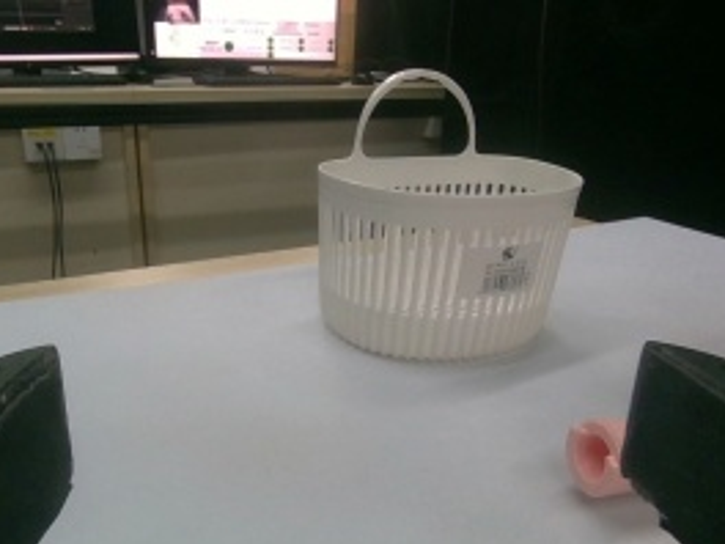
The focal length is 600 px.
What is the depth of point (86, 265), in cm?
150.2
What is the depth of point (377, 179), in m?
0.39
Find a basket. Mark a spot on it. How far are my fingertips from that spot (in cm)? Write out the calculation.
Where the fingertips would meet: pixel (337, 369), depth ≈ 11.4 cm
Basket: pixel (440, 226), depth ≈ 30.7 cm
Forward = object depth - fingertip depth = 30.7 - 11.4 = 19.3 cm
Right of the fingertips ≈ 6.9 cm
Down from the fingertips ≈ -6.1 cm
Distance = sqrt(forward^2 + right^2 + down^2) = sqrt(19.3^2 + 6.9^2 + (-6.1)^2) = 21.4 cm
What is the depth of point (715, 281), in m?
0.48
